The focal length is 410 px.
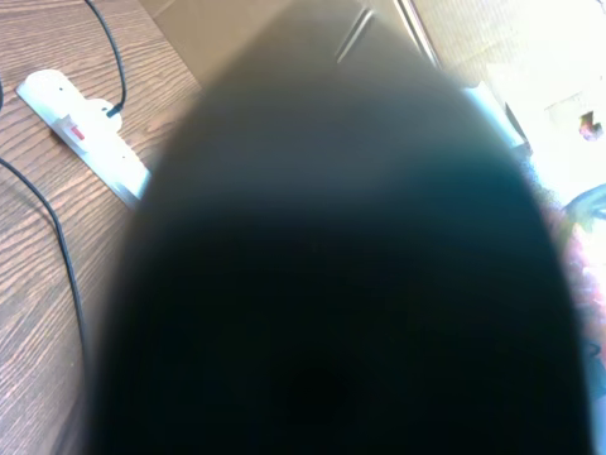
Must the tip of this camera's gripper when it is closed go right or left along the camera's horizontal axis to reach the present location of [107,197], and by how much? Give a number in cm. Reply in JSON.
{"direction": "left", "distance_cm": 26.3}

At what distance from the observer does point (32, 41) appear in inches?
22.07

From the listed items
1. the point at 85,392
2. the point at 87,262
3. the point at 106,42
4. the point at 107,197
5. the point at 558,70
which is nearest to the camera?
the point at 85,392

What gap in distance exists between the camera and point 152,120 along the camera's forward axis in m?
0.708

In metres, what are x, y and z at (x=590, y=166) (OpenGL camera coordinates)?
(0.630, 0.135, -0.857)

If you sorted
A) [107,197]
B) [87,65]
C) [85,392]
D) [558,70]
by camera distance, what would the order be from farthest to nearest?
[558,70] > [87,65] > [107,197] > [85,392]

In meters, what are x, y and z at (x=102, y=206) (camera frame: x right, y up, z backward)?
(-0.260, 0.027, -0.549)

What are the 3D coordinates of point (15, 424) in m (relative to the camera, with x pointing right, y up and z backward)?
(-0.253, -0.173, -0.375)

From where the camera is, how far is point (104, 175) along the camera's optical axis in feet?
1.846

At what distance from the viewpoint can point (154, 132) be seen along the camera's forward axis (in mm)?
703

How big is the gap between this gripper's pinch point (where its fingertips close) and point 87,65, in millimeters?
685

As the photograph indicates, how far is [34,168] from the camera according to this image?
489 millimetres

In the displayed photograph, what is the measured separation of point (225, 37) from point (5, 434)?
742 millimetres

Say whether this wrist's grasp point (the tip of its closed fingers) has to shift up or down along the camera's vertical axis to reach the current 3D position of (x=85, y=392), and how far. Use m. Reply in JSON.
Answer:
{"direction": "down", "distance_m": 0.136}

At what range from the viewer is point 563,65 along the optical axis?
762 mm

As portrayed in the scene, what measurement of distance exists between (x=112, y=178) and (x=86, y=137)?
6.8cm

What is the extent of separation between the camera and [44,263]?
1.488 ft

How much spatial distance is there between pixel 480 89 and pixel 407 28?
0.191 m

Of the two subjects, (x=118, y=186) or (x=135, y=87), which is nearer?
(x=118, y=186)

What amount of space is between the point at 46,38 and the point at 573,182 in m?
1.019

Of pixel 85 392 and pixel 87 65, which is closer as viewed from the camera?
pixel 85 392

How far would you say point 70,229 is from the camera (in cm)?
49.6

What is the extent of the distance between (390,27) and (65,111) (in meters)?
0.586

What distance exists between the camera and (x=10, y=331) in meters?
0.400

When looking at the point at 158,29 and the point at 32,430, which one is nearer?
the point at 32,430

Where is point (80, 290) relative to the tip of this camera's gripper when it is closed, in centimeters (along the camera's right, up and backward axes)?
(-25.5, -3.6, -38.0)

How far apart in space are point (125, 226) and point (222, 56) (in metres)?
0.467
